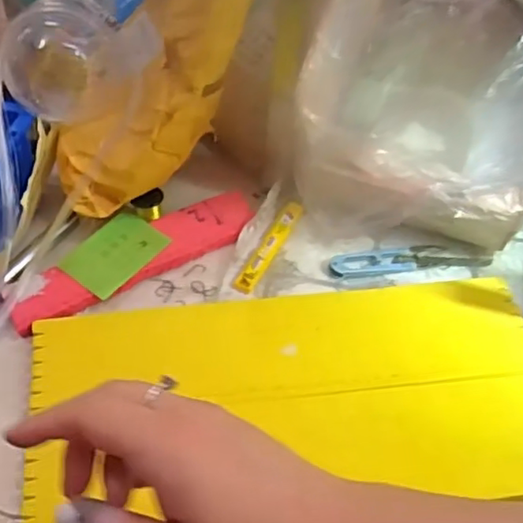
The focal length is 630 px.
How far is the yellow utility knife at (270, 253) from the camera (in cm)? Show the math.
Edge pixels: (298, 203), (239, 292)
True size across the view: about 8.5 cm
Size in pixels = sqrt((298 - 239)^2 + (292 - 203)^2) = 107 px
Depth = focal length * true size / size in pixels = 630 * 8.5 / 107 = 50.0 cm
